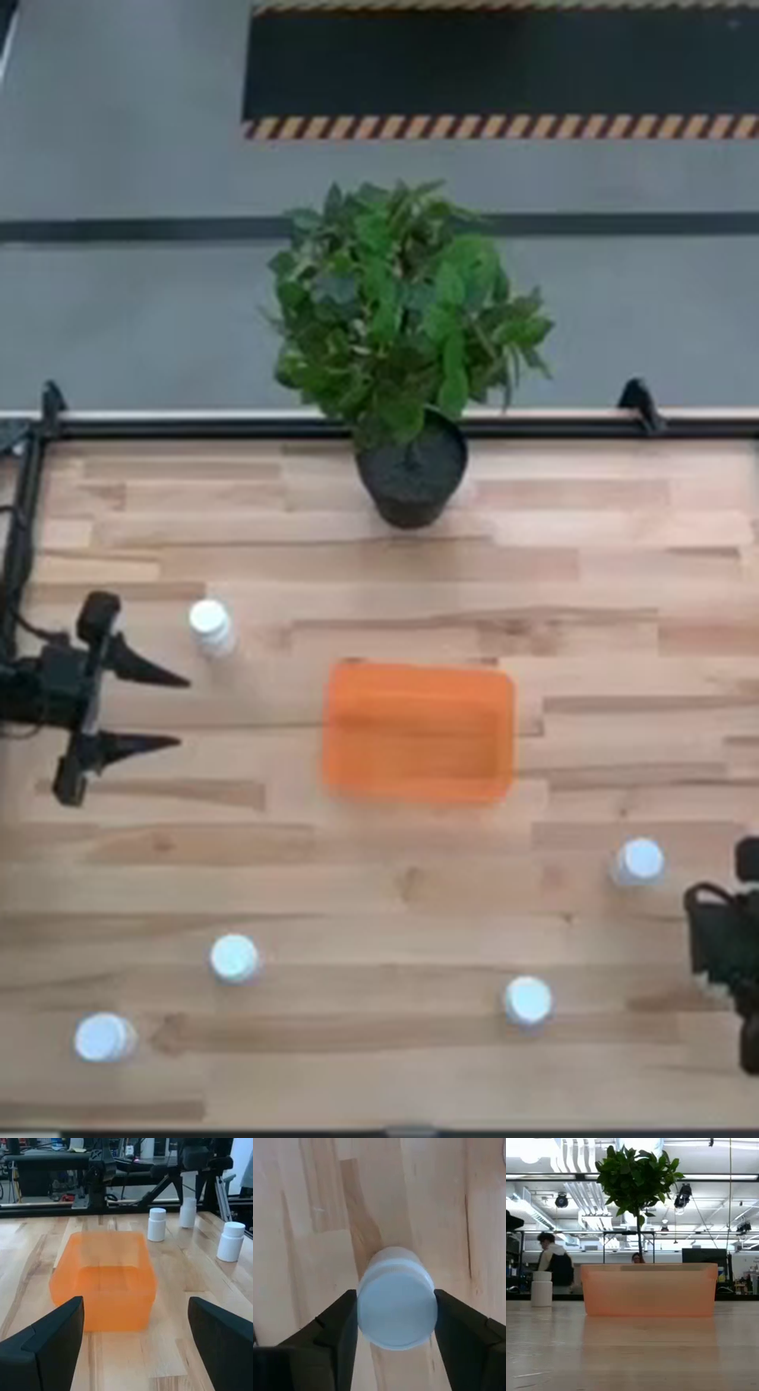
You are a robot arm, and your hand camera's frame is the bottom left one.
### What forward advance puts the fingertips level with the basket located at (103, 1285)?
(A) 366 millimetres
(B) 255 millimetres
(B)

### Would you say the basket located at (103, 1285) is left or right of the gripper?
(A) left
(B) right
(A)

